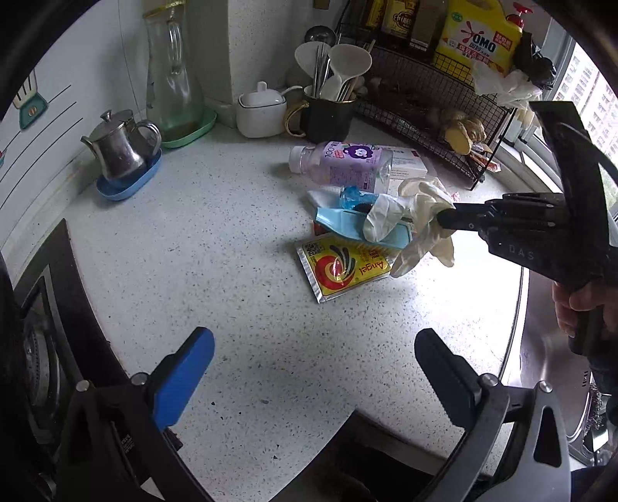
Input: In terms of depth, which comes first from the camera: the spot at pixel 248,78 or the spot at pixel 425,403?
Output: spot at pixel 425,403
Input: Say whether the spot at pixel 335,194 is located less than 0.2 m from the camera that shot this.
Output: No
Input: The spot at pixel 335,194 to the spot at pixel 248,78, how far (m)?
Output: 0.279
